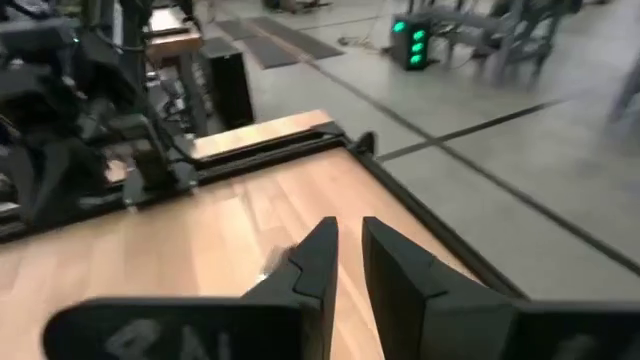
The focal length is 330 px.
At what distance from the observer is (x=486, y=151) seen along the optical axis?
2.425 m

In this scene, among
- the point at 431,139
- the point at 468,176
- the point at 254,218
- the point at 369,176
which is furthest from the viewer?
the point at 431,139

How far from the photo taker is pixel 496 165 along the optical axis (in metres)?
2.270

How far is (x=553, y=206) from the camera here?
191.6 centimetres

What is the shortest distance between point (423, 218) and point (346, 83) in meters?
3.312

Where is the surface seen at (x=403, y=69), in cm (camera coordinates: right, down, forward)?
(102.4, -134.1, 392.7)

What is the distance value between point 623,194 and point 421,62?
2.528 m

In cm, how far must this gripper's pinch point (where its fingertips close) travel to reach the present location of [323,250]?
3.2

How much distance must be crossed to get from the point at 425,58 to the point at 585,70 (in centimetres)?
178.1

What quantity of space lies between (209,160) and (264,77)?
3444 millimetres

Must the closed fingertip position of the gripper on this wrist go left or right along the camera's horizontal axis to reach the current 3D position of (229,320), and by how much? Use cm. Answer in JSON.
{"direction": "left", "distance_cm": 2.0}

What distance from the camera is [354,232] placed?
19.87 inches

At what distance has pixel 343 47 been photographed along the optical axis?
462.2cm

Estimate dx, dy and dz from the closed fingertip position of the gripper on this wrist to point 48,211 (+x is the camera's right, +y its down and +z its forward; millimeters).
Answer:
(-242, 9, 163)

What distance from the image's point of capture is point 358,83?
11.859ft

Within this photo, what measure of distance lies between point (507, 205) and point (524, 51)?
9.144ft

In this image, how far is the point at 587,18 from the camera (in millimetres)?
5121

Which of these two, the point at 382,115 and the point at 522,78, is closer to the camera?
the point at 382,115

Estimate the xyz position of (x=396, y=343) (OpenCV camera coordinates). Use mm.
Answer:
(18, 38, 74)

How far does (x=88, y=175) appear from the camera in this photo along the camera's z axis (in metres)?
0.308

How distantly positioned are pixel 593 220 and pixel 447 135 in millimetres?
1138

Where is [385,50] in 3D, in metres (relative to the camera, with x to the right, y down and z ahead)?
(0.913, -1.787, 4.456)

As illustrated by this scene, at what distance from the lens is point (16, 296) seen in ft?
1.449

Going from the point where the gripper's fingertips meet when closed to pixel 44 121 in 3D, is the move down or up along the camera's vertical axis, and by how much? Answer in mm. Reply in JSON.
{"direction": "up", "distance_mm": 72}

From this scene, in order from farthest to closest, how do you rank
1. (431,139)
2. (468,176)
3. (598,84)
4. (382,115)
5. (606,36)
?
1. (606,36)
2. (598,84)
3. (382,115)
4. (431,139)
5. (468,176)

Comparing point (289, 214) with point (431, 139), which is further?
point (431, 139)

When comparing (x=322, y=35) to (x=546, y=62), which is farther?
(x=322, y=35)
